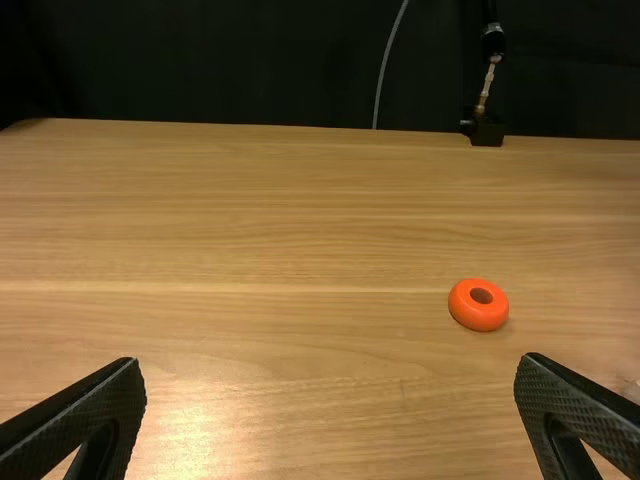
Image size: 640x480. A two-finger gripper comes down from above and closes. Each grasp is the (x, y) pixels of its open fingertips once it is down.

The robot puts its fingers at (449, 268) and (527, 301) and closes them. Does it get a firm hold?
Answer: No

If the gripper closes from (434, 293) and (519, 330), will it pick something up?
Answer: Yes

